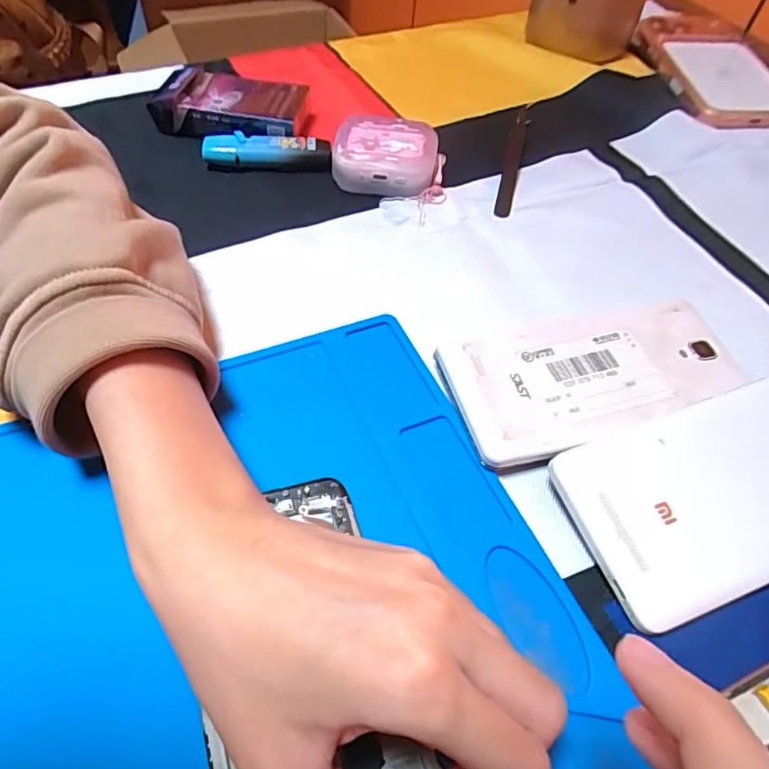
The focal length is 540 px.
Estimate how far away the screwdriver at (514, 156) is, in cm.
36.9
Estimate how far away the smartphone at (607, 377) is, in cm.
25.8
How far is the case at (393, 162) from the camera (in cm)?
34.4
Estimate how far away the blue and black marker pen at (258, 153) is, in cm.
36.1
